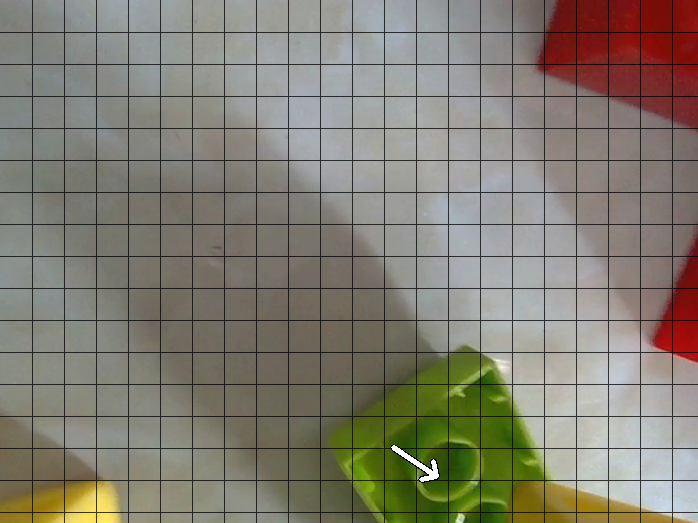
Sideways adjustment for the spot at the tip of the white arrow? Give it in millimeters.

23 to the right

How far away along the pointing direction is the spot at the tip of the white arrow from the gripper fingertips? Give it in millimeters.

5

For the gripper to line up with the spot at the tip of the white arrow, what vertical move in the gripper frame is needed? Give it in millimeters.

2 up

